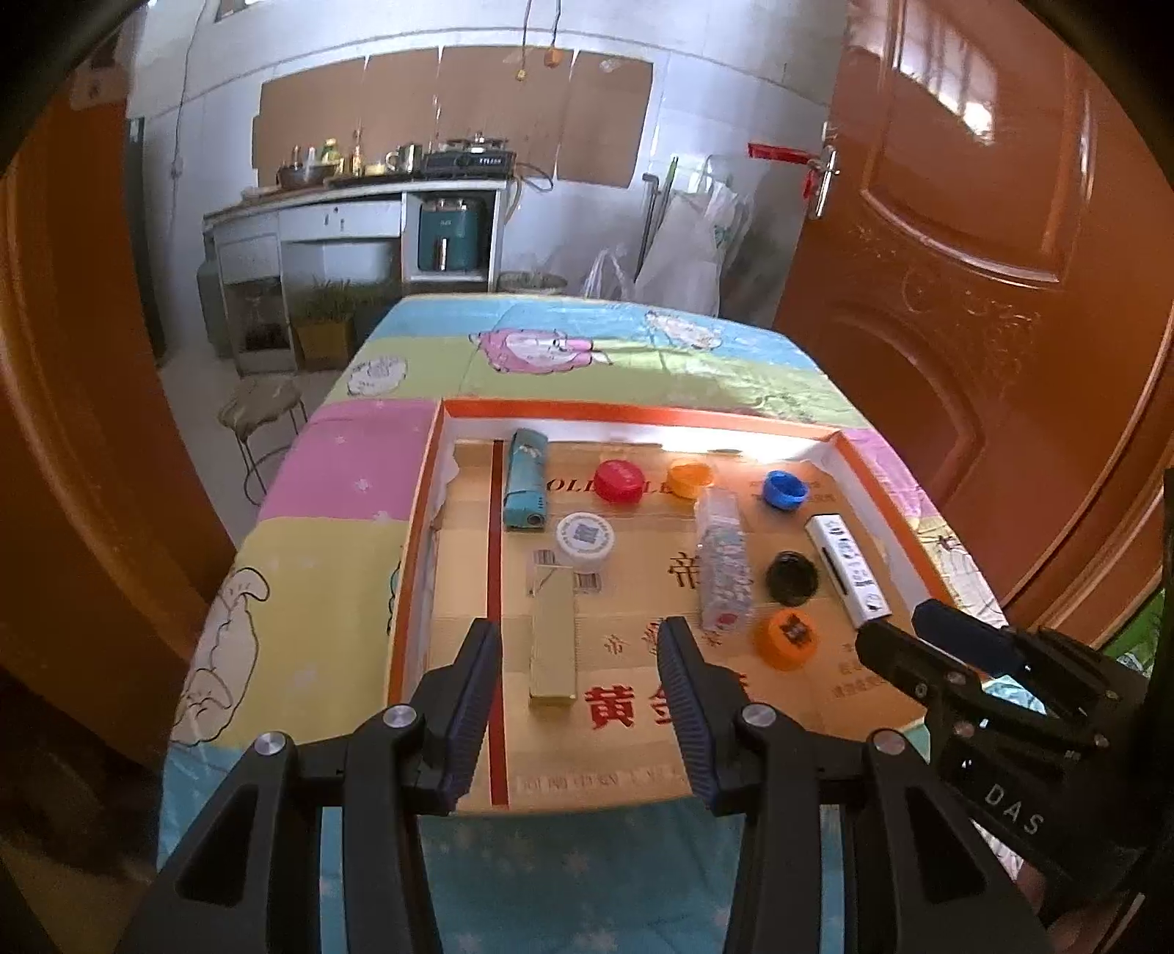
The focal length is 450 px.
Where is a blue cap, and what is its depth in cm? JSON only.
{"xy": [784, 492], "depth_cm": 28.7}
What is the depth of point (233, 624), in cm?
16.5
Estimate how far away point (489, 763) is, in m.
0.152
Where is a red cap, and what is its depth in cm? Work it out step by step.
Location: (617, 481)
Edges: (593, 481), (644, 481)
Span in pixels = 644 - 593 = 51 px
Physical span ~ 3.0 cm
Depth = focal length * physical span / span in pixels = 450 * 3.0 / 51 = 26.5 cm
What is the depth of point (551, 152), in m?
1.458
